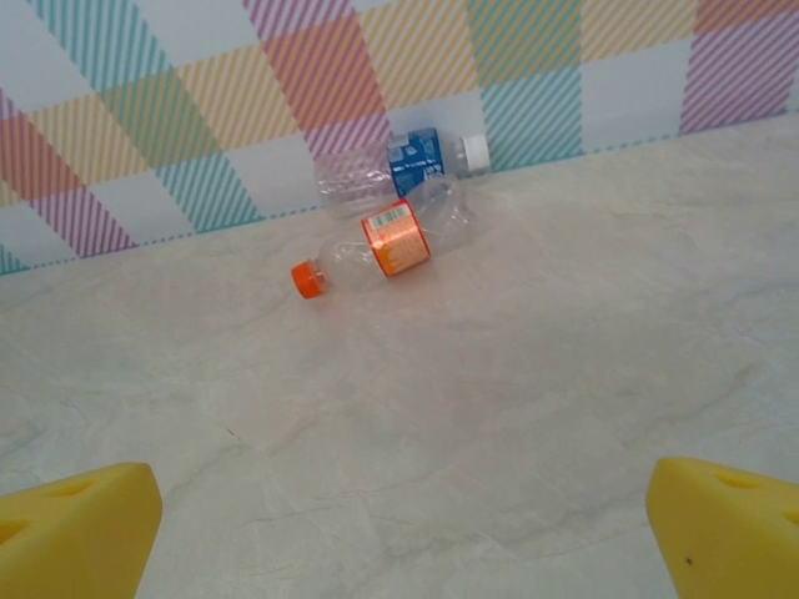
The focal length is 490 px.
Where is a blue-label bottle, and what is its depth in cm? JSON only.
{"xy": [406, 165], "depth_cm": 43.6}
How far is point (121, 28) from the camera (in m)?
0.417
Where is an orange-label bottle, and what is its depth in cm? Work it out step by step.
Location: (390, 247)
Endpoints: (383, 210), (410, 267)
Size in the image = √((410 - 383)² + (267 - 210)²) = 63 px
Real size ≈ 5.1 cm
Distance = focal length × real size / size in the image = 490 × 5.1 / 63 = 39.7 cm
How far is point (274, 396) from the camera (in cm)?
37.6
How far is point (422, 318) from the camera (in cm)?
38.6
